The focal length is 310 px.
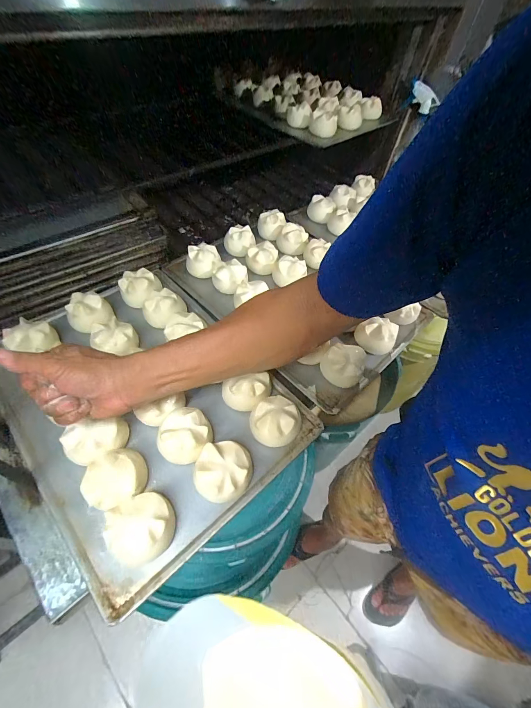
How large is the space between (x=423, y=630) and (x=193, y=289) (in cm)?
118.7

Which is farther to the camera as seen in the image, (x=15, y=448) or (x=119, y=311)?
(x=119, y=311)

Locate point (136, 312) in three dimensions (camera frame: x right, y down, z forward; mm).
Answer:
(-235, -74, 561)

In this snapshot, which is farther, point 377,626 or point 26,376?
point 377,626

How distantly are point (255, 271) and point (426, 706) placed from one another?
105.9cm

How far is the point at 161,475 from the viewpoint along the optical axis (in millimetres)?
398

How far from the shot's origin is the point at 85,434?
1.247 feet

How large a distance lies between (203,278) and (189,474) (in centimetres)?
38.2

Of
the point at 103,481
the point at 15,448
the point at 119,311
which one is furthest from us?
the point at 119,311

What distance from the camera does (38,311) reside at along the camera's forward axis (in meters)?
0.549

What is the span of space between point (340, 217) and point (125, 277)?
49.6 centimetres

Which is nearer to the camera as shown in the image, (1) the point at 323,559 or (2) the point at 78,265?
(2) the point at 78,265

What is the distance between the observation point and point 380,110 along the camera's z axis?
79.5 cm

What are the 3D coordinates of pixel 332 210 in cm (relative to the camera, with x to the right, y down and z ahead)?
(16.3, -34.8, 76.4)

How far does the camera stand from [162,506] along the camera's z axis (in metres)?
0.341

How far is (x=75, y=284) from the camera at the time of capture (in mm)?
567

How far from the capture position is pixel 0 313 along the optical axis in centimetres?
52.0

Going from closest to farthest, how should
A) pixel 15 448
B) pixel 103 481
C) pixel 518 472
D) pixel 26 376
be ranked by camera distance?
pixel 518 472 → pixel 26 376 → pixel 103 481 → pixel 15 448

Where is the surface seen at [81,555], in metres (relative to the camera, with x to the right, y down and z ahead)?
(-0.207, 0.227, 0.340)

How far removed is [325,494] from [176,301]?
0.937 metres

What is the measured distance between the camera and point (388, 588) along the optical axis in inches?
38.45

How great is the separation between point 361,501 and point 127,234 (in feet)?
2.103

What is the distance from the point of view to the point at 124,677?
822 millimetres
